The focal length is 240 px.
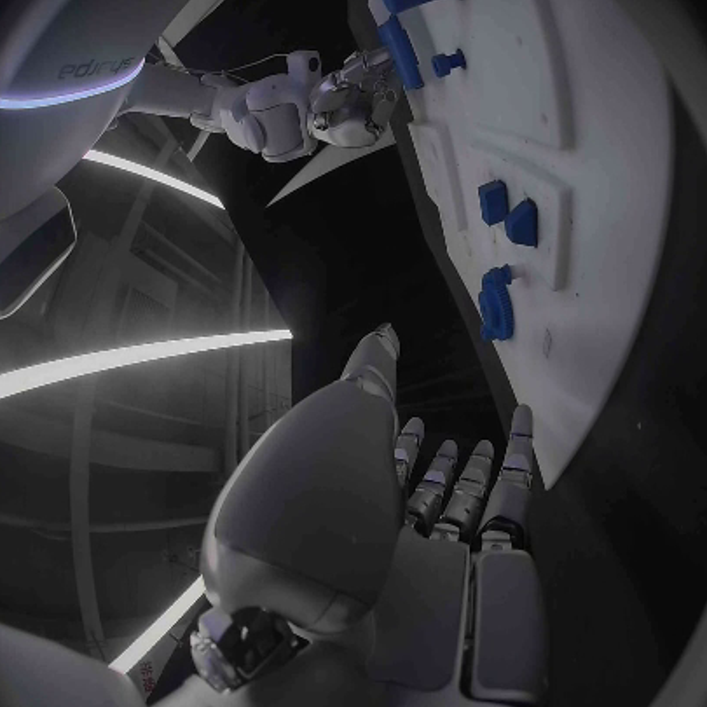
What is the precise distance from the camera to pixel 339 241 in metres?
1.490

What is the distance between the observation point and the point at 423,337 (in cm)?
134.0

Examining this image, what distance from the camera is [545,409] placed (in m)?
0.161

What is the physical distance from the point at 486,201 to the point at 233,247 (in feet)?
12.690

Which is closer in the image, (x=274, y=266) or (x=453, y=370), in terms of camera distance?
(x=453, y=370)

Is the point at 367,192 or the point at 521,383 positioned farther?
the point at 367,192

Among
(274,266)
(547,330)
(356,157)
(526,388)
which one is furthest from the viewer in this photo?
(274,266)

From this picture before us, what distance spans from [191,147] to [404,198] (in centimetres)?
136.9

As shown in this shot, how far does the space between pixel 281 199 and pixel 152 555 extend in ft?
9.138

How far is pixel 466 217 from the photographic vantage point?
0.240 meters

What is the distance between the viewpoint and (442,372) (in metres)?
1.270

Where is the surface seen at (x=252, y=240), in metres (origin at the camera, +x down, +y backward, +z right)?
(-0.662, -1.542, -0.714)

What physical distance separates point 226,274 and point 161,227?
3.586 feet

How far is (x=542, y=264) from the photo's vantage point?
0.364 feet

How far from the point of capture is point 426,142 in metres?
0.239

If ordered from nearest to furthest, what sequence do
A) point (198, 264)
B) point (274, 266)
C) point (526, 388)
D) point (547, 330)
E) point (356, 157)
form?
1. point (547, 330)
2. point (526, 388)
3. point (356, 157)
4. point (274, 266)
5. point (198, 264)

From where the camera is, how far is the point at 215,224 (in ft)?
9.640

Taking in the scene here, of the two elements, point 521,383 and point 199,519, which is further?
point 199,519

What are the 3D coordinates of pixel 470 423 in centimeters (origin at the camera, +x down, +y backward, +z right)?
(22.9, -91.7, 49.8)

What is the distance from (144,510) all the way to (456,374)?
8.782 feet

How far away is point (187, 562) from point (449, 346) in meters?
2.946

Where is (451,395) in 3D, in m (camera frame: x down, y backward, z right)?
(0.162, -1.121, 0.490)

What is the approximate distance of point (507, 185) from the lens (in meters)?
0.123
